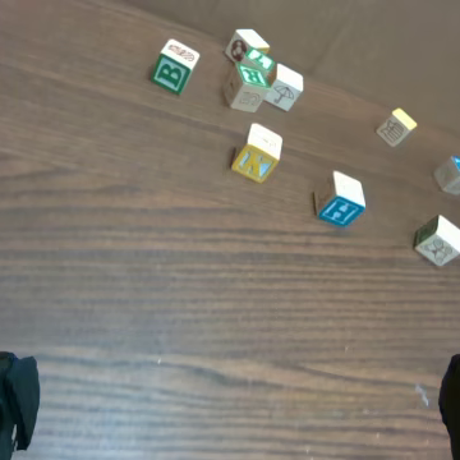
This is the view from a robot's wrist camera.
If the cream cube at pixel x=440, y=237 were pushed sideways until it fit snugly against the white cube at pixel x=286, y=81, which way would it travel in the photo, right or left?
left
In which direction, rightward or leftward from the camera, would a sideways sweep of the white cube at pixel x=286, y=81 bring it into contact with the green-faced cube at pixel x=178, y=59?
leftward
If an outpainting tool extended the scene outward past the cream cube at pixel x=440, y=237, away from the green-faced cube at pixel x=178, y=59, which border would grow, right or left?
right
